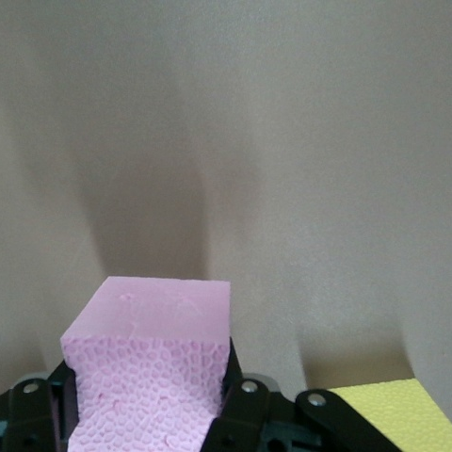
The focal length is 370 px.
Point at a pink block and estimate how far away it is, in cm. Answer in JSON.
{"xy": [147, 346], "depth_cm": 12.3}
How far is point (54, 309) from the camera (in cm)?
25.6
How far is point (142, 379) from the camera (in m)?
0.13
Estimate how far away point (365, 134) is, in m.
0.20
